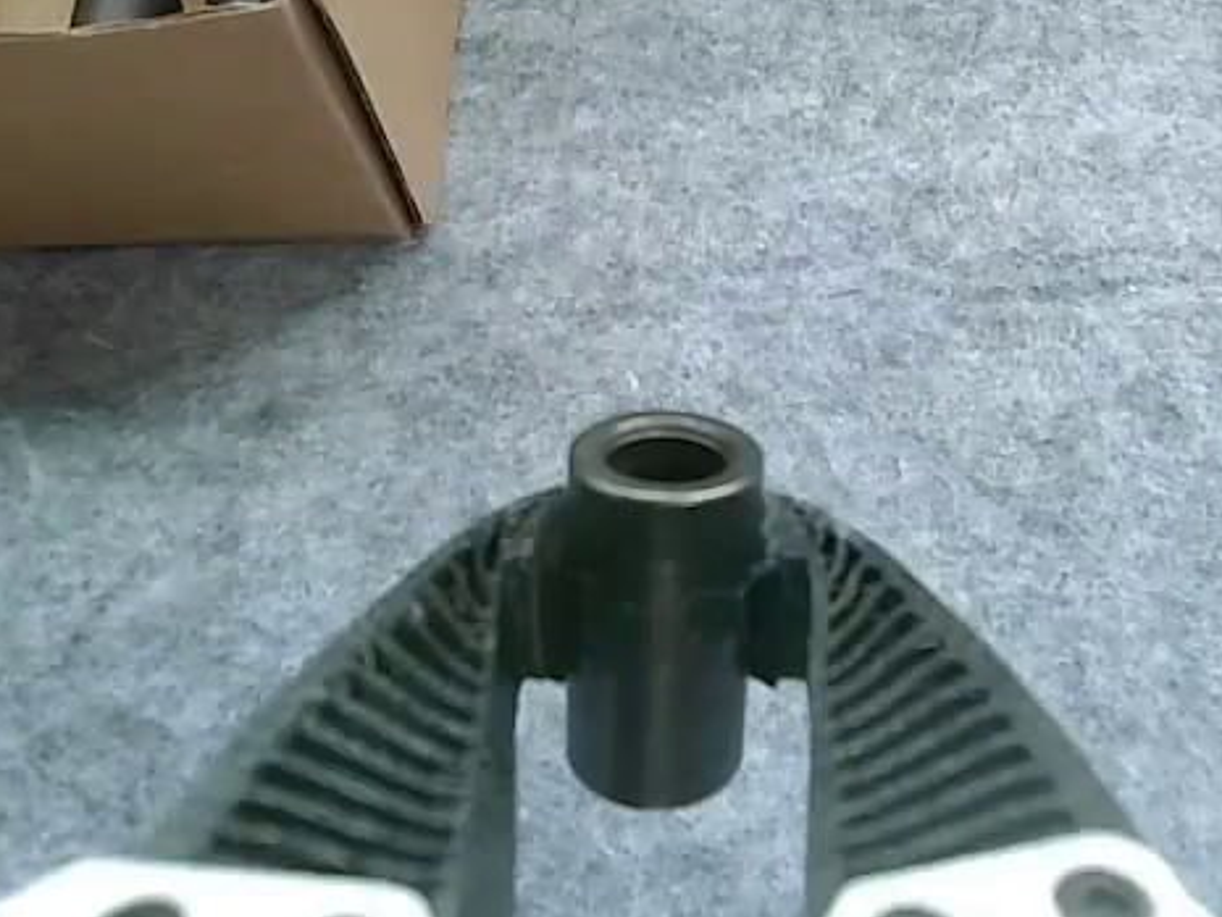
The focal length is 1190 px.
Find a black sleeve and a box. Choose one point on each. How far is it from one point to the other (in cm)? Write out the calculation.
Black sleeve: pixel (658, 650), depth ≈ 11.0 cm
Box: pixel (208, 148), depth ≈ 17.3 cm
Gap in the image plane ≈ 8.8 cm
Depth gap = 17.3 - 11.0 = 6.3 cm
Total distance = √(gap in the image plane² + depth gap²) = √(8.8² + 6.3²) = 10.8 cm
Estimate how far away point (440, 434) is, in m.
0.183
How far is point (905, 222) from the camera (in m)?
0.201
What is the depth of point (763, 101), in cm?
21.4
